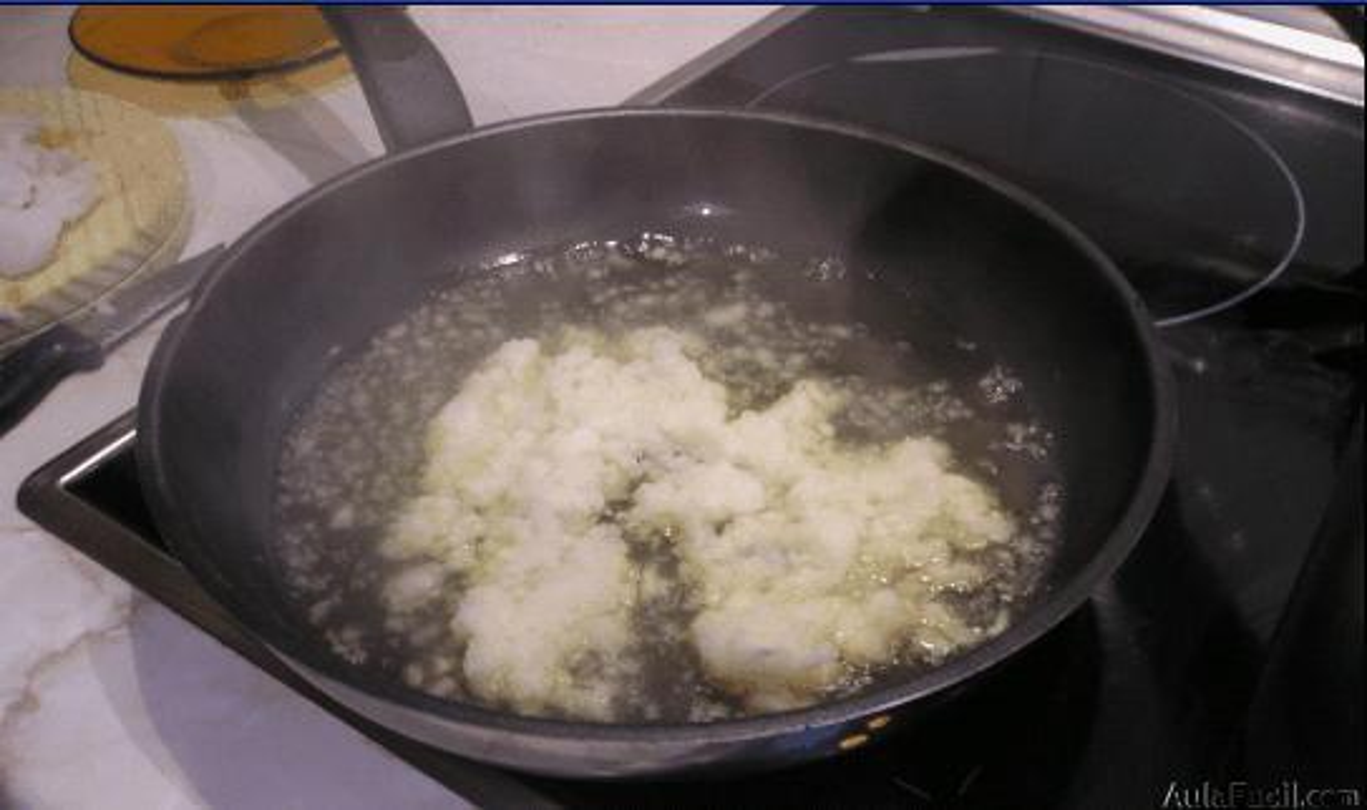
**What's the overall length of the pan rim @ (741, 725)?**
The longest measurement of the pan rim @ (741, 725) is around 23.9 centimetres.

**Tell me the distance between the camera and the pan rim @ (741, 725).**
The pan rim @ (741, 725) sits 37.3 centimetres from the camera.

